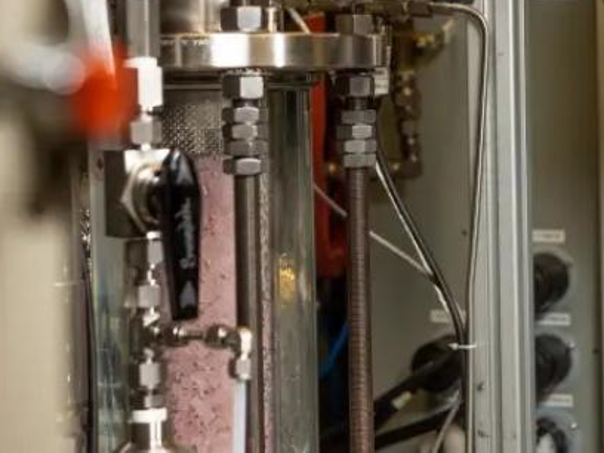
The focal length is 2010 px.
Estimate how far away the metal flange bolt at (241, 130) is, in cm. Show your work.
Opposite edges: (244, 71), (244, 176)
True size ≈ 3.9 cm
Size in pixels = 176 − 71 = 105 px
Depth = focal length × true size ÷ size in pixels = 2010 × 3.9 ÷ 105 = 74.7 cm
